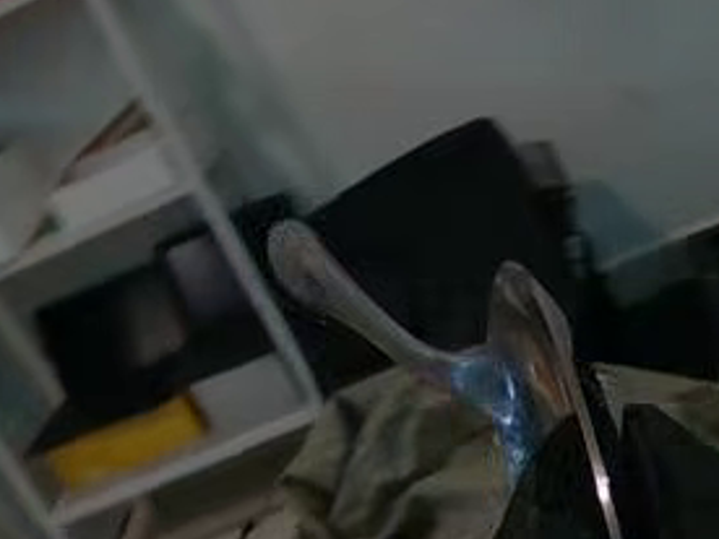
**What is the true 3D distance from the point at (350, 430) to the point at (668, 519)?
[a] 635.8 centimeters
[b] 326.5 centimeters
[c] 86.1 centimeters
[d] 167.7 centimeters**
[c] 86.1 centimeters

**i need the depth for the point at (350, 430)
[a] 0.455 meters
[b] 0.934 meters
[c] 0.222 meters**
[b] 0.934 meters

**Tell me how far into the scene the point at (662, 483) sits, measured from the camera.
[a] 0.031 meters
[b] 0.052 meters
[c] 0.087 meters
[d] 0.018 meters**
[c] 0.087 meters

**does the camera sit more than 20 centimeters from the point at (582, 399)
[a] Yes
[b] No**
[b] No

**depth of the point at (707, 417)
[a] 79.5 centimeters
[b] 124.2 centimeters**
[a] 79.5 centimeters

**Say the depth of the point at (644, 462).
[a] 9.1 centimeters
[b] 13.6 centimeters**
[a] 9.1 centimeters

